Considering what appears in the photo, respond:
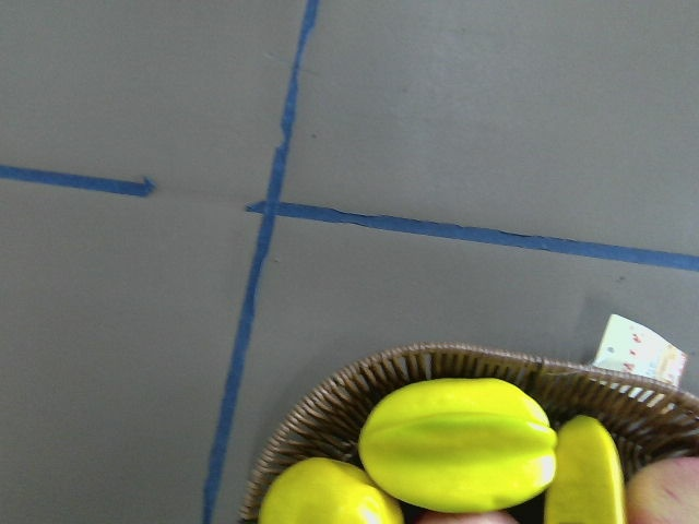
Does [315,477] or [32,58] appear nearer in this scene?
[315,477]

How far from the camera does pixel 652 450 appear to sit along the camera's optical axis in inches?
11.92

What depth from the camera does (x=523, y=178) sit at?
354 millimetres

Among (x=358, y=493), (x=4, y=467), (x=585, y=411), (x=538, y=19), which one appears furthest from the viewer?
(x=538, y=19)

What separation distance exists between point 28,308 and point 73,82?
17.4 cm

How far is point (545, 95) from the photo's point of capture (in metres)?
0.364

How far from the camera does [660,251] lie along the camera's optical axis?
34.0cm

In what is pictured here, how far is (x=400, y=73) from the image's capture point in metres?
0.373

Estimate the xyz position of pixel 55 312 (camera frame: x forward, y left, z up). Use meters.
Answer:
(0.352, 0.207, -0.037)

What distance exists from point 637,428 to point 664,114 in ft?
0.717

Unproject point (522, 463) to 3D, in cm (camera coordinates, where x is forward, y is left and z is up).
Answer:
(25.7, -8.7, -10.3)

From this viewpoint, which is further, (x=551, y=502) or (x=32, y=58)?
(x=32, y=58)

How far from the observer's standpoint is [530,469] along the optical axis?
257mm

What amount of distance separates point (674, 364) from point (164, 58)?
1.368ft

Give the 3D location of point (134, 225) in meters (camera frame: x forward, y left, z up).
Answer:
(0.361, 0.154, 0.025)

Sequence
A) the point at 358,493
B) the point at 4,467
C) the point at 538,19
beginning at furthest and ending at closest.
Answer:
1. the point at 538,19
2. the point at 4,467
3. the point at 358,493

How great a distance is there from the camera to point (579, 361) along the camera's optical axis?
329 mm

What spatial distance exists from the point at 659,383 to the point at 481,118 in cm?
20.5

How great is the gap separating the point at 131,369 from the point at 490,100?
315 mm

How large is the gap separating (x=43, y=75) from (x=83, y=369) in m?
0.228

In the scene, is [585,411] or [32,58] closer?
[585,411]

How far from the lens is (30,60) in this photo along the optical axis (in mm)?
391

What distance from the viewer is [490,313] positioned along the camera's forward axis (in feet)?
1.107
